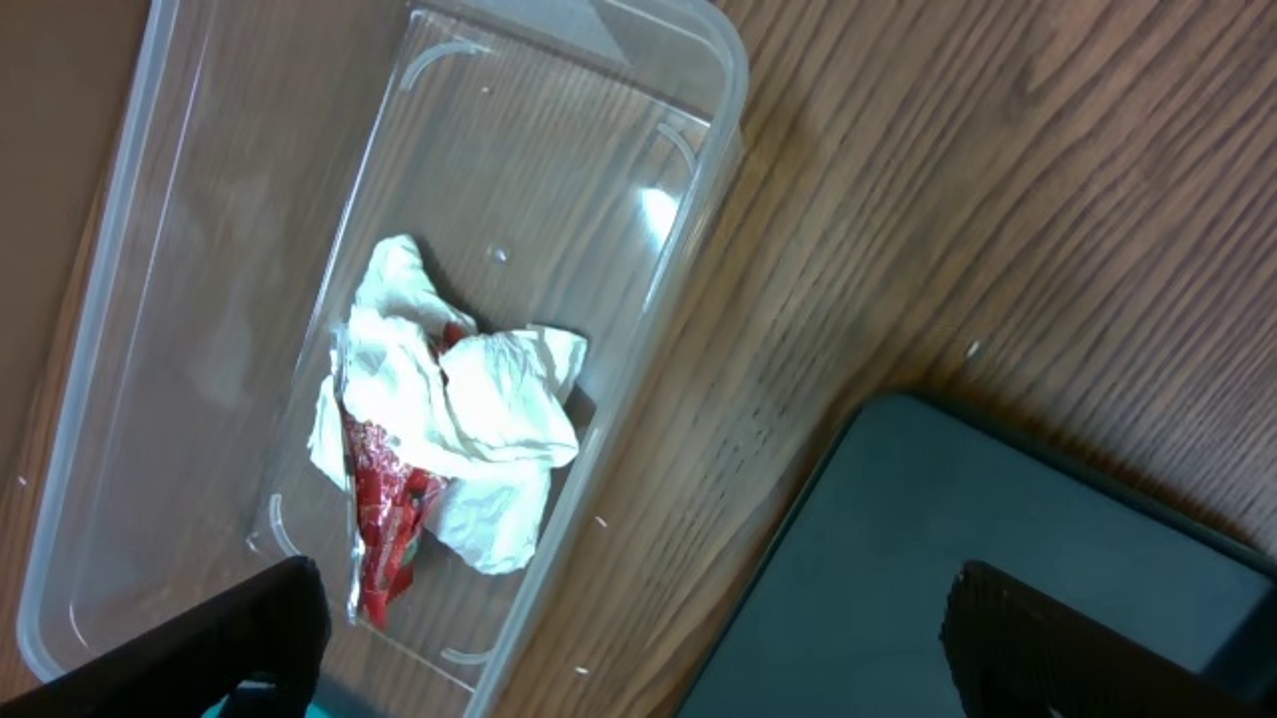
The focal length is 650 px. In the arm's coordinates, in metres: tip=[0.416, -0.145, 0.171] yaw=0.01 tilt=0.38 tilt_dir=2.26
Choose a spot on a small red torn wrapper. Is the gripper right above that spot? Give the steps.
Small red torn wrapper: at (380, 521)
Spot straight below the gripper: (742, 385)
Offset right in the image ≈ -0.151 m
Offset up in the image ≈ -0.062 m
Image right, in the arm's axes = (cos(yaw), sin(yaw)) = (cos(0.01), sin(0.01)) = (1.000, 0.010)
Image up, in the arm's axes = (-sin(yaw), cos(yaw)) = (-0.010, 1.000)
Move = offset right × image right + offset up × image up = -0.151 × (1.000, 0.010) + (-0.062) × (-0.010, 1.000) = (-0.150, -0.064) m
New position = tip + move = (0.416, -0.145) + (-0.150, -0.064) = (0.266, -0.209) m
Length of the move = √((-0.150)² + (-0.064)²) = 0.163 m
Lined up (within 0.02 m)? 0.163 ≥ 0.02, so no
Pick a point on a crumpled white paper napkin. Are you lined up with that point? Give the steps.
Crumpled white paper napkin: at (469, 431)
Spot straight below the gripper: (742, 385)
Offset right in the image ≈ -0.106 m
Offset up in the image ≈ -0.019 m
Image right, in the arm's axes = (cos(yaw), sin(yaw)) = (cos(0.01), sin(0.01)) = (1.000, 0.010)
Image up, in the arm's axes = (-sin(yaw), cos(yaw)) = (-0.010, 1.000)
Move = offset right × image right + offset up × image up = -0.106 × (1.000, 0.010) + (-0.019) × (-0.010, 1.000) = (-0.106, -0.020) m
New position = tip + move = (0.416, -0.145) + (-0.106, -0.020) = (0.310, -0.165) m
Length of the move = √((-0.106)² + (-0.020)²) = 0.108 m
Lined up (within 0.02 m)? 0.108 ≥ 0.02, so no
